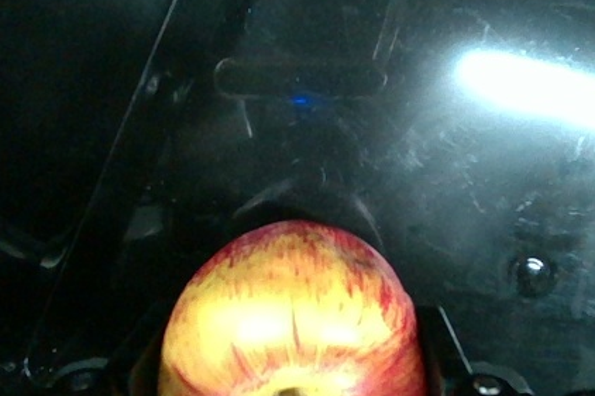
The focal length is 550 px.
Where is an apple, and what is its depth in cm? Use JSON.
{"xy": [291, 378], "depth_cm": 11.7}
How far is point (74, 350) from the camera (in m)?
0.187
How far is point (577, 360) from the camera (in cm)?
19.3
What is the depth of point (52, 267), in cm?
18.0
